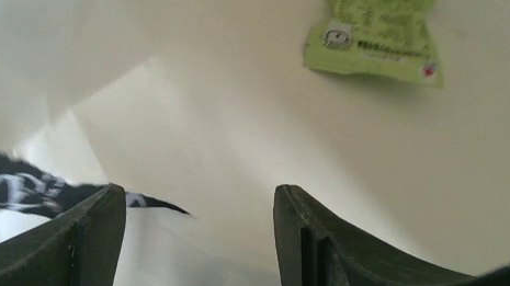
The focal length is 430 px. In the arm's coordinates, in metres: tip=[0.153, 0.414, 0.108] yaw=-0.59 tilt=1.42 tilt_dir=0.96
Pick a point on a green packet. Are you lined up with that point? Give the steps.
Green packet: pixel (374, 35)
Where the gripper would land, going straight down: (189, 264)
Gap right in the image ≈ 0.128 m
Gap up in the image ≈ 0.160 m
Image right, in the arm's axes = (cos(yaw), sin(yaw)) = (cos(-0.59), sin(-0.59)) = (0.831, -0.556)
Image up, in the arm's axes = (-sin(yaw), cos(yaw)) = (0.556, 0.831)
Move = gap right × image right + gap up × image up = 0.128 × (0.831, -0.556) + 0.160 × (0.556, 0.831) = (0.195, 0.062) m
New position = tip + move = (0.153, 0.414) + (0.195, 0.062) = (0.348, 0.476) m
Distance to move = √(0.195² + 0.062²) = 0.205 m
Lined up (within 0.02 m)? 0.205 ≥ 0.02, so no
